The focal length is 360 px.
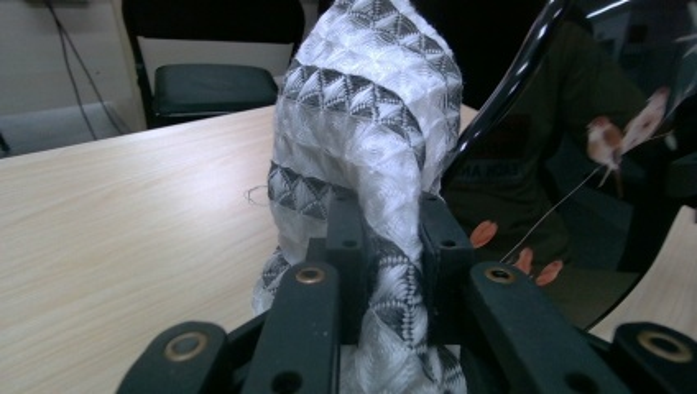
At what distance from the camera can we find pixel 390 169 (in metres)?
0.09

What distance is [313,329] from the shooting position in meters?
0.06

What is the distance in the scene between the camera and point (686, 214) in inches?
17.78

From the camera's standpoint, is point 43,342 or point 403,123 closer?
point 403,123

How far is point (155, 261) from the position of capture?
281 millimetres

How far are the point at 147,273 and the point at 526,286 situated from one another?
11.04 inches

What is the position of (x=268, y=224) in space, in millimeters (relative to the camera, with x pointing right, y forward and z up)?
(-75, 334, -25)

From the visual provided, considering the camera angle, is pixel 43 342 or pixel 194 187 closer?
pixel 43 342

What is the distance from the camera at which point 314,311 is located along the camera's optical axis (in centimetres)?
6.1

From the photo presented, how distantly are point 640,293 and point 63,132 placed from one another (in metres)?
1.58

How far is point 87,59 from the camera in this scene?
117.2cm

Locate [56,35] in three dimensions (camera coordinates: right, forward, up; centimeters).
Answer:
(-90.2, 109.3, 50.1)

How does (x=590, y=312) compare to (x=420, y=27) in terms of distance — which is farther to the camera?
(x=590, y=312)

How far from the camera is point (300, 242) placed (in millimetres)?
133

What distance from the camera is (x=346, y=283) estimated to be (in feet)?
0.26

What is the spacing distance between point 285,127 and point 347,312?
0.206 feet

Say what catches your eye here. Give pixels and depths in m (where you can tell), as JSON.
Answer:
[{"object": "plate", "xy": [576, 164]}, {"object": "cloth", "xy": [370, 140], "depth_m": 0.089}]

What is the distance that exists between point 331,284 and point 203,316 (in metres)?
0.22
